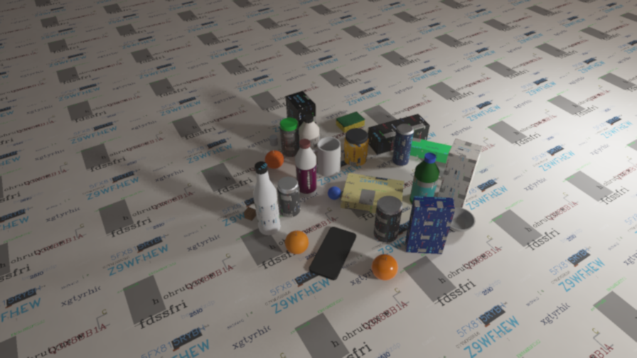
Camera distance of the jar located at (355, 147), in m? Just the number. 1.33
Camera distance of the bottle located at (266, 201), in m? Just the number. 1.10
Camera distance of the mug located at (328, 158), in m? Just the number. 1.31
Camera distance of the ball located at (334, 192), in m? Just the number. 1.26
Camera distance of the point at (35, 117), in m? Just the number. 1.62
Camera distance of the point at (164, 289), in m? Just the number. 1.07
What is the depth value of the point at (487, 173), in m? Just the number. 1.36
